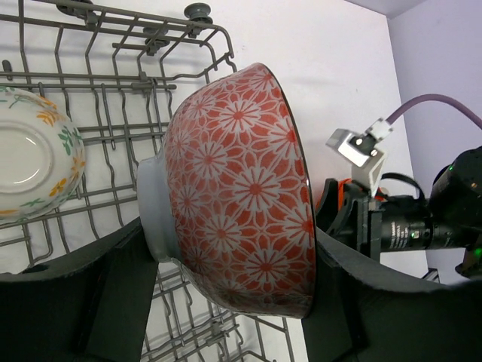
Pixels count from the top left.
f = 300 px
wondering how long the bowl near (x=224, y=195) is
Report lengths in metres. Number only.
0.086
Work out how far the bowl near (x=224, y=195) is from the camera's viewpoint. Report lengths in metres. Number only.
0.091
